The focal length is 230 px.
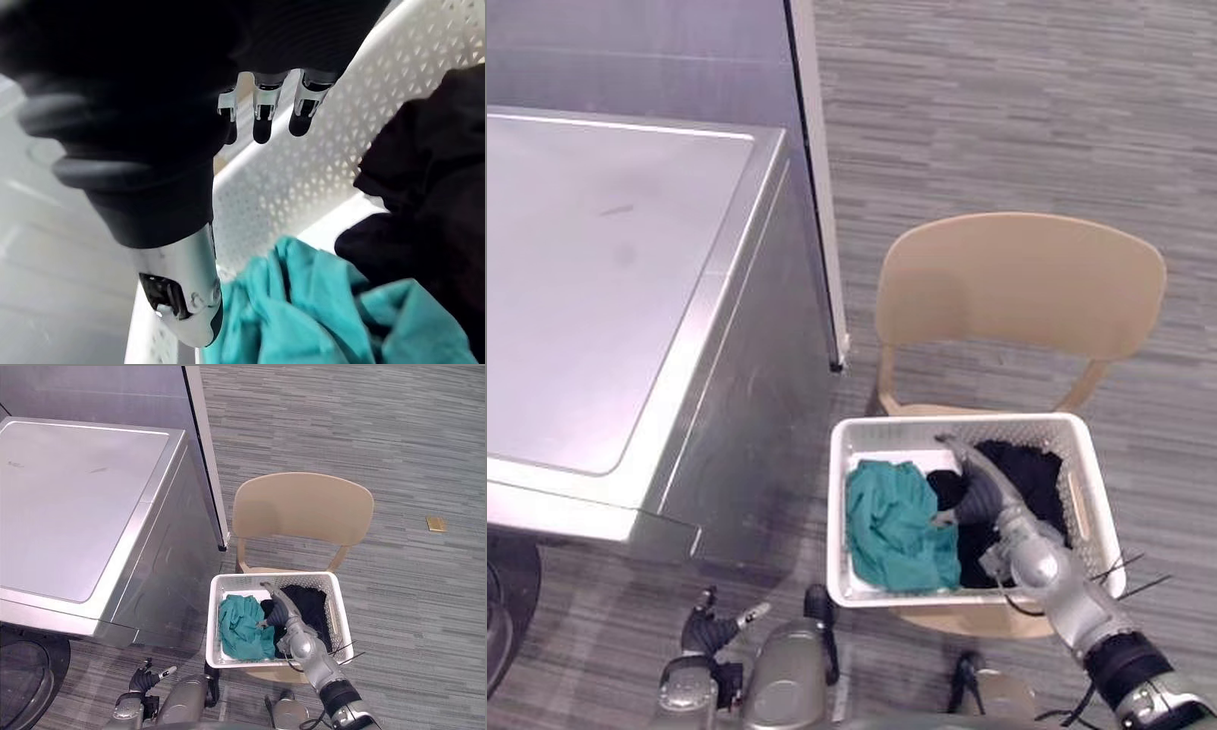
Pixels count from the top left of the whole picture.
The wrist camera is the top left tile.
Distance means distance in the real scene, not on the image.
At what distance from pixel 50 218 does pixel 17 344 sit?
0.17 meters

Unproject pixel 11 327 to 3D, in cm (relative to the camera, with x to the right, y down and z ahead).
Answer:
(-24.8, 15.0, 24.4)

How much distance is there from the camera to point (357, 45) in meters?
0.07

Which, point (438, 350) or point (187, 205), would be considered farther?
point (438, 350)

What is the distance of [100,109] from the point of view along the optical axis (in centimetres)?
4.3

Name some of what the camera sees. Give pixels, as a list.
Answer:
- perforated wall [318,174]

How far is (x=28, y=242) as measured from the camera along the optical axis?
1.011 feet

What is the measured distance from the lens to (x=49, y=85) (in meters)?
0.04

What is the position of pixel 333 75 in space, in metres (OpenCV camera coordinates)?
(0.040, -0.048, 0.094)

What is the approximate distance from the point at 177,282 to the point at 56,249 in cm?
35.7

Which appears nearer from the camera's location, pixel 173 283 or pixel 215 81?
pixel 215 81

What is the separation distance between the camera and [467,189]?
136 millimetres

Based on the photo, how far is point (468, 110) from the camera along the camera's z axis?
145 mm

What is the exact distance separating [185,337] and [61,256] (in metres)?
0.34

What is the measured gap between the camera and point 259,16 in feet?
0.15

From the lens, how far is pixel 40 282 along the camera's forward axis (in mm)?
290

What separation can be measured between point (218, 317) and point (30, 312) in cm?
31.0

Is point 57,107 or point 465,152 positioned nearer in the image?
point 57,107
